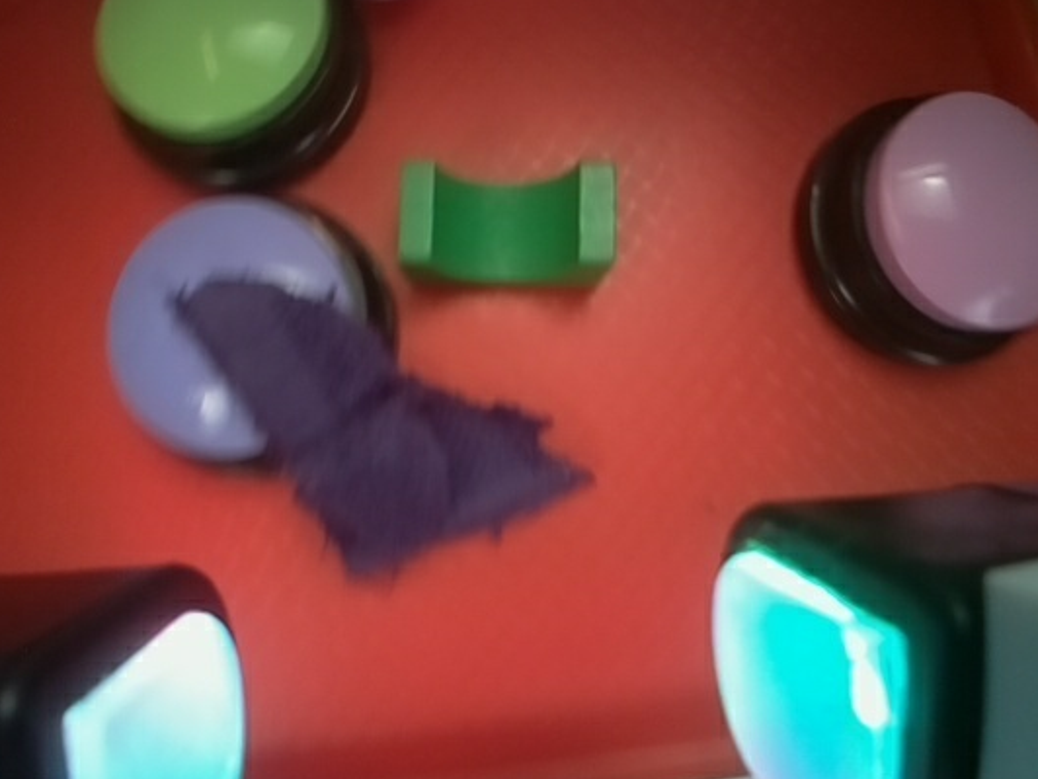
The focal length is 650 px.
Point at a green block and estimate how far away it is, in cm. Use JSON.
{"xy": [506, 223], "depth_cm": 19.8}
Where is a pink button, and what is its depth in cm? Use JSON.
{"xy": [970, 207], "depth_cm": 17.2}
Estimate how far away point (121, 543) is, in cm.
20.4
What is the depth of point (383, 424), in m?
0.160
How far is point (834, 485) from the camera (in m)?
0.199
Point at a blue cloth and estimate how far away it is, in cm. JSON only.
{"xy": [381, 436], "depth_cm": 15.9}
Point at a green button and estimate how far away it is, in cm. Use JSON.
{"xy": [209, 28], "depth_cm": 18.3}
